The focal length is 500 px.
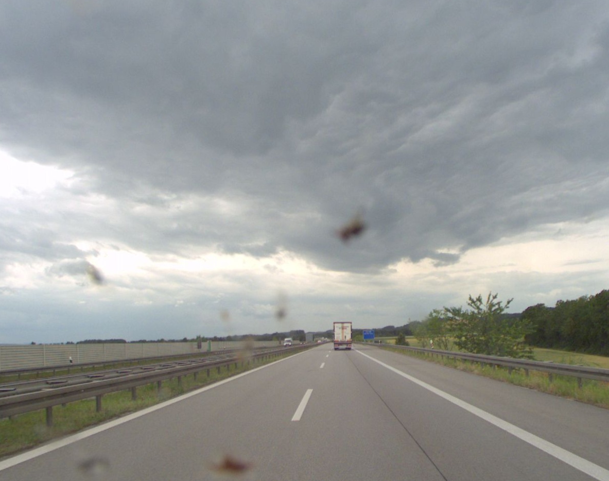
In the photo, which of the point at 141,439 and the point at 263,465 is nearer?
the point at 263,465

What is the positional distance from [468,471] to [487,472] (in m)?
0.21

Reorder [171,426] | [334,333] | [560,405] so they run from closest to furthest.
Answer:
[171,426]
[560,405]
[334,333]

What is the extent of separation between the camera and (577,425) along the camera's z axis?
7844mm

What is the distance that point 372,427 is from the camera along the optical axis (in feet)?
26.5

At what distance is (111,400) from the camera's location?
12.6 m

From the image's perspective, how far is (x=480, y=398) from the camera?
11.6 meters

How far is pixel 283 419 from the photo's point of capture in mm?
9071

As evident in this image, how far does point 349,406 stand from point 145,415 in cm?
439

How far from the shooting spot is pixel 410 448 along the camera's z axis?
21.0 feet

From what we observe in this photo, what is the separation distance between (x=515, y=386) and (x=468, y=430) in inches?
309

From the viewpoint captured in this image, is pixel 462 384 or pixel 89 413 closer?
pixel 89 413

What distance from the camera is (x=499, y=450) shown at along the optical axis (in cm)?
617

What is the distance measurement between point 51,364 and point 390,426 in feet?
115

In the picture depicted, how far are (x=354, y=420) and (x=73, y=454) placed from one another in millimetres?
4727

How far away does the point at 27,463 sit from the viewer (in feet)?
20.1

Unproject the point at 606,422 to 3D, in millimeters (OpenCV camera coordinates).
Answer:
(5281, 3084, 8111)

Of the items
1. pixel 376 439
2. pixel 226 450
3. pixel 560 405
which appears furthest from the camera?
pixel 560 405

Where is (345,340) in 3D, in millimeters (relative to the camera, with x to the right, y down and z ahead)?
(5872, 13751, 68493)

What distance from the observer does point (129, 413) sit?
10421 mm

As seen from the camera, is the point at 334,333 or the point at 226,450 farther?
the point at 334,333

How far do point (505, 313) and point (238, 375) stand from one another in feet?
74.8

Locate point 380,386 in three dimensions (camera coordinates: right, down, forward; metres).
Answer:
(2.41, 4.54, 15.19)
